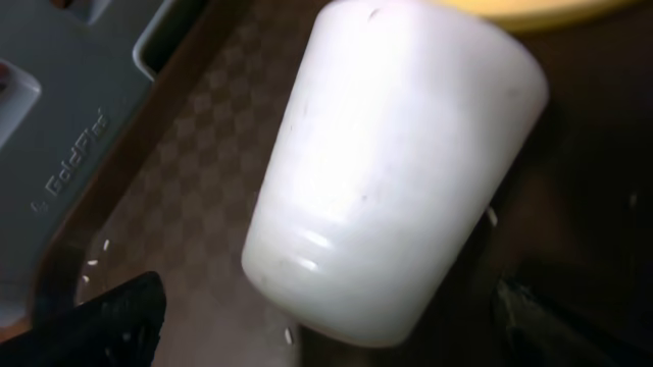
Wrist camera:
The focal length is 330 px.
does the camera sit more than 20 centimetres from the cup located at (393, 163)
True or false?

False

What is the depth value of the surface at (343, 224)? Answer in a sentence.

The surface at (343, 224) sits about 8.1 centimetres away.

What's the range from the camera to the surface at (157, 207)? Tell me briefly.

About 18.3 centimetres.

Is the surface at (632, 294) more in the foreground than the surface at (147, 217)? True or false?

True

